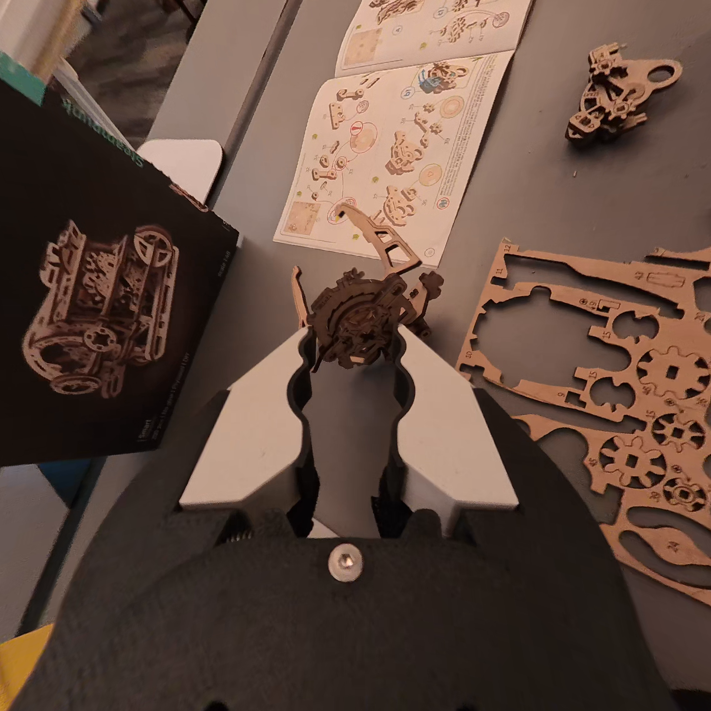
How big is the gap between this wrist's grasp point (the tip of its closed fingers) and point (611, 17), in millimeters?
234

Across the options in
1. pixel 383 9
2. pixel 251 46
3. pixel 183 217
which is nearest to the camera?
pixel 183 217

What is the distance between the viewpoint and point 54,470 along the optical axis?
312 mm

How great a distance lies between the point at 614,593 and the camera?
0.163 feet

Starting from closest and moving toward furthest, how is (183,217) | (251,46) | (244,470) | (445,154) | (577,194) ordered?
1. (244,470)
2. (577,194)
3. (445,154)
4. (183,217)
5. (251,46)

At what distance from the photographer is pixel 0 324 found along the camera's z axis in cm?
15.3

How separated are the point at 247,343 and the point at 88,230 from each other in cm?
11.3

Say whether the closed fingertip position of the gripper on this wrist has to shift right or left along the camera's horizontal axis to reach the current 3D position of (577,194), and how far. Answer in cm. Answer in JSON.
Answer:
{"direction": "right", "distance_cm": 12.1}

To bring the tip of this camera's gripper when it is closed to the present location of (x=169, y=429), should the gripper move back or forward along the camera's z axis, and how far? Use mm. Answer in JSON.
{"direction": "forward", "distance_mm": 101}

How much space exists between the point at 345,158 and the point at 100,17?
4241mm

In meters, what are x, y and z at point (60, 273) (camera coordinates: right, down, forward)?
(-0.165, -0.046, 0.167)

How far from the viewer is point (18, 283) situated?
0.505 feet

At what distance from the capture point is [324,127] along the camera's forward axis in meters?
0.238

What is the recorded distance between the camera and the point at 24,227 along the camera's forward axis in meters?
0.150

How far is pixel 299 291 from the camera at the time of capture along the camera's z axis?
0.175 m

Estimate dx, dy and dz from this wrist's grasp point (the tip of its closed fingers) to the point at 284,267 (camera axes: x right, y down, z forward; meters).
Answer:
(-0.055, -0.056, 0.084)

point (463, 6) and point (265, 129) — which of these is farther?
point (265, 129)

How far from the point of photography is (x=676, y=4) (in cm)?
16.0

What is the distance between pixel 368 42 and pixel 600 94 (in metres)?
0.186

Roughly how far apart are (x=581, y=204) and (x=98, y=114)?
375mm

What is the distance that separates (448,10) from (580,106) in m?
0.137

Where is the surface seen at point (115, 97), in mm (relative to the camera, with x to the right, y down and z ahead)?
(-1753, -1886, 2181)

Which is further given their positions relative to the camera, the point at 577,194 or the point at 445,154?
the point at 445,154

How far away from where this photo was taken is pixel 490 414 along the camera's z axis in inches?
3.32

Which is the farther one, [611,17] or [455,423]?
[611,17]

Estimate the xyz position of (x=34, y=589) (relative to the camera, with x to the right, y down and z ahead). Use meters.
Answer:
(-0.307, 0.224, 0.286)

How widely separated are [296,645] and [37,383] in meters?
0.220
